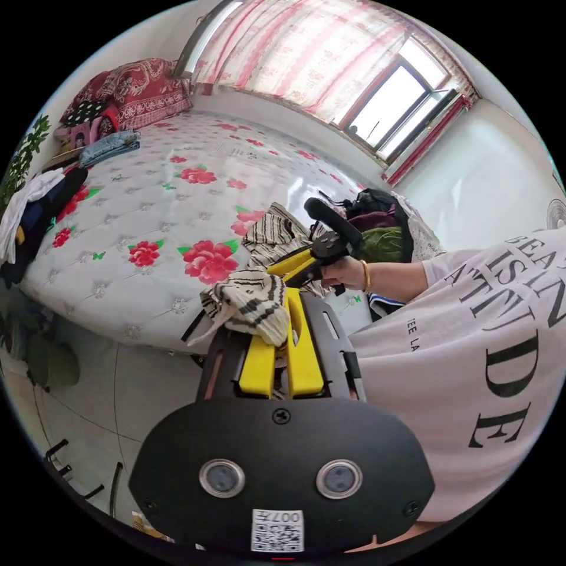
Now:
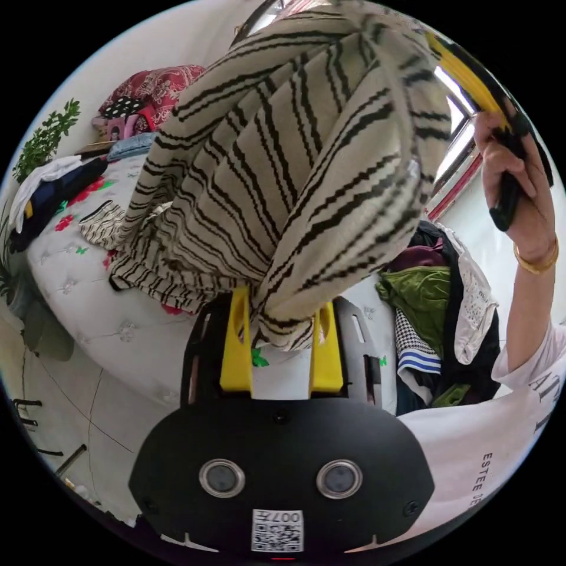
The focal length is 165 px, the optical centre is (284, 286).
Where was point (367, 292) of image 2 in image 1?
hidden
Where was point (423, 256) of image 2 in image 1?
[379, 220]
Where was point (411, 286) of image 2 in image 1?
[371, 244]
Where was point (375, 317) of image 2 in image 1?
hidden
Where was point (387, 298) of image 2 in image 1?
[353, 254]
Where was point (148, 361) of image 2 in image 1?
[206, 321]
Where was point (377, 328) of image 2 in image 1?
hidden
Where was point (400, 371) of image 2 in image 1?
[371, 304]
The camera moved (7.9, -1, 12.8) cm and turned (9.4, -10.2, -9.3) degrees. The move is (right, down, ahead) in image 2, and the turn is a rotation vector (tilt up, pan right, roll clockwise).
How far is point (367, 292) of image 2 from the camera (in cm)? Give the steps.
In image 1: hidden, so can't triangulate
Depth ≈ 44.4 cm
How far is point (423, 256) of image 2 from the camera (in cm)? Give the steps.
In image 1: (379, 220)
Lens distortion: too large to triangulate
Depth ≈ 43.6 cm
